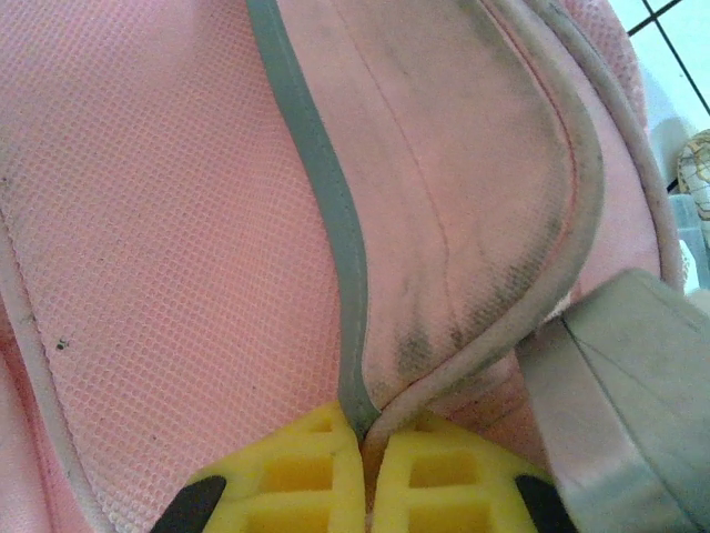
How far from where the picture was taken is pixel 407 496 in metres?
0.061

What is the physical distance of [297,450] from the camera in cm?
7.1

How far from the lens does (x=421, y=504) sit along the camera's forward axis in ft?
0.196

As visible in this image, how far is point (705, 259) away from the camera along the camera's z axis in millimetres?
274

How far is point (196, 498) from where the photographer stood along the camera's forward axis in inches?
2.37

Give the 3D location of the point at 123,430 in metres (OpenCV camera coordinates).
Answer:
(-0.070, 0.049, 0.132)

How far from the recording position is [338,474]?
0.065 m

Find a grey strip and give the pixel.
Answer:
(322,200)

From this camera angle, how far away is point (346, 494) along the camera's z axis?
0.061 metres

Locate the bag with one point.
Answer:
(166,222)

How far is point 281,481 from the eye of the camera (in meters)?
0.069

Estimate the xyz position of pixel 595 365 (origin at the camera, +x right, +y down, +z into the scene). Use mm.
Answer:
(30, 12, 54)
